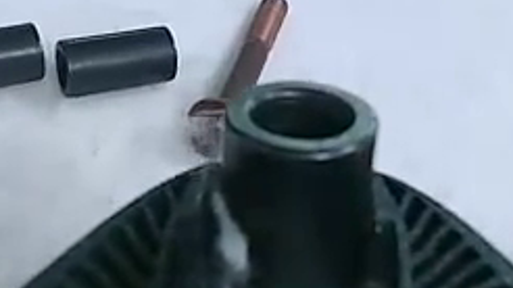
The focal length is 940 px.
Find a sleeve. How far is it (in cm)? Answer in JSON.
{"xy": [292, 253], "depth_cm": 11.5}
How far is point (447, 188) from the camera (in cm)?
28.9
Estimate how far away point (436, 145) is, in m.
0.300
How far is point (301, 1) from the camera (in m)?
0.335
